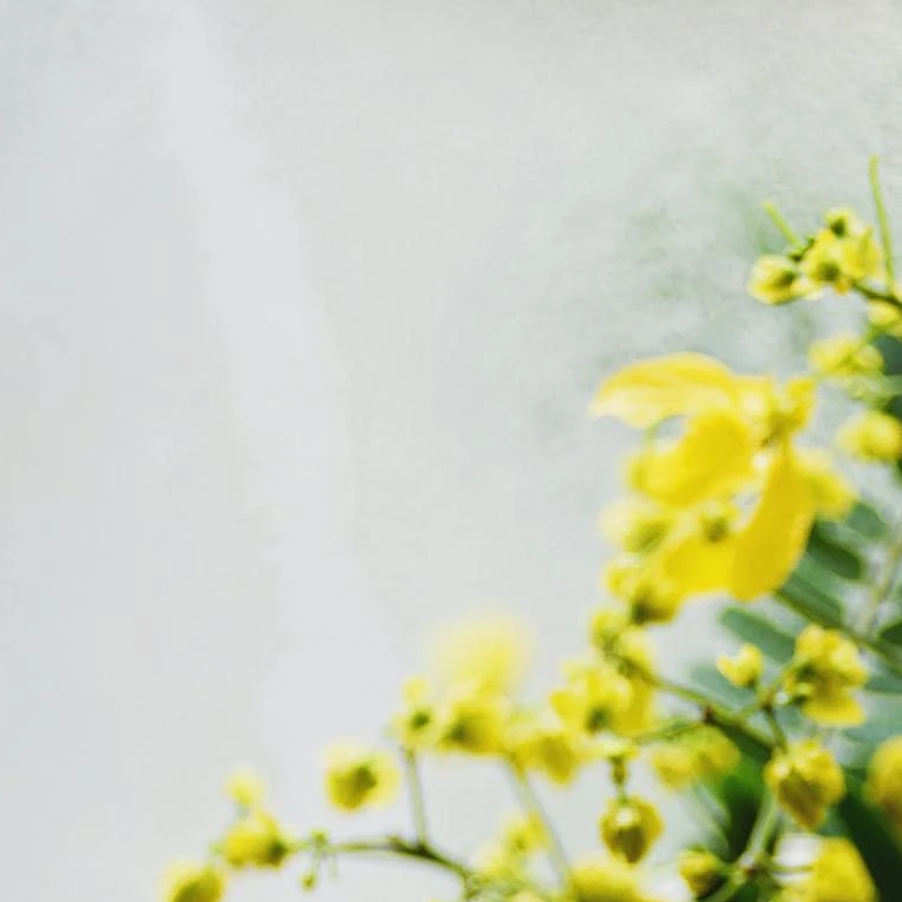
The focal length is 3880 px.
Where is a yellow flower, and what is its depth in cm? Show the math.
Position in the image: (719, 473)
Opposite edges: (677, 355), (761, 596)
Size in the image = √((761 - 677)² + (596 - 355)²) = 255 px
Physical size ≈ 3.1 cm
Depth = focal length × physical size / size in the image = 3880 × 3.1 / 255 = 47.2 cm
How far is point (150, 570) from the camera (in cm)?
67.1
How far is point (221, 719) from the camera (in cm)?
68.8
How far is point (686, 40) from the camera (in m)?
0.600
